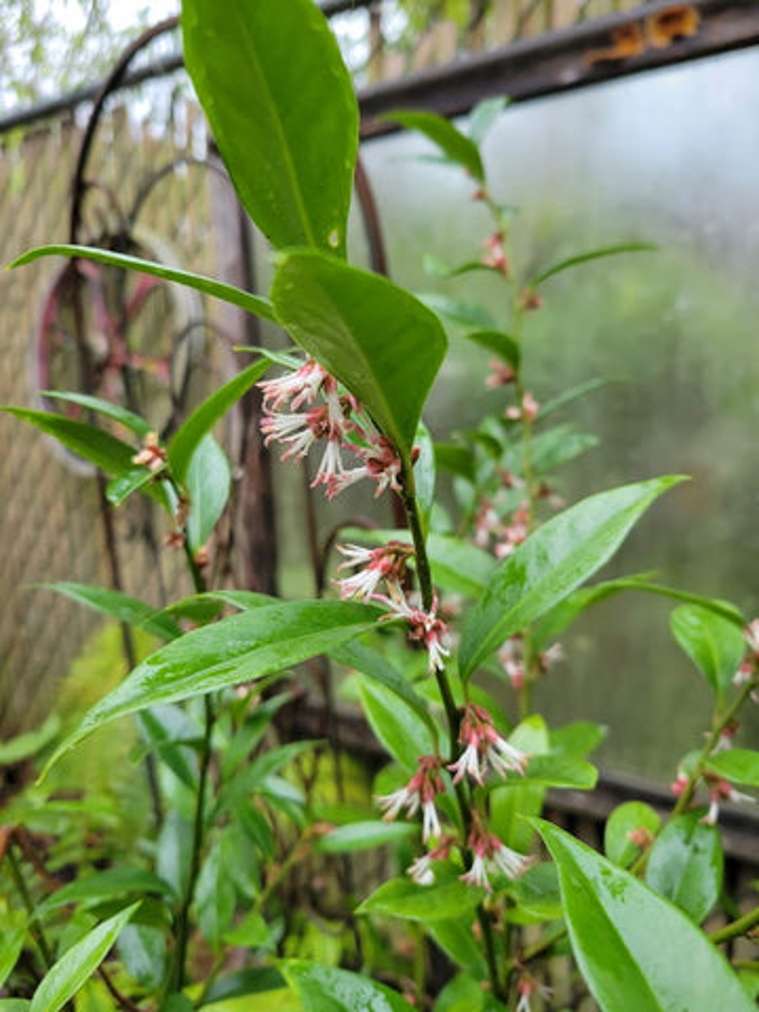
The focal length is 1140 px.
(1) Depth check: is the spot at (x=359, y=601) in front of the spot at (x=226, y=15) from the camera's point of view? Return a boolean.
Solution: false
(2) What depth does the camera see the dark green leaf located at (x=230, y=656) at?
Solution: 206 millimetres
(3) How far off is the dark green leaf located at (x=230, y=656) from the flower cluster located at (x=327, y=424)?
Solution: 48 millimetres
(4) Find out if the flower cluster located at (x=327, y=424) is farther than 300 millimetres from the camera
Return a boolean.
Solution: false
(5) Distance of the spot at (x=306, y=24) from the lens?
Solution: 184 millimetres
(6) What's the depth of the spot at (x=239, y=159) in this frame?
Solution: 193 millimetres
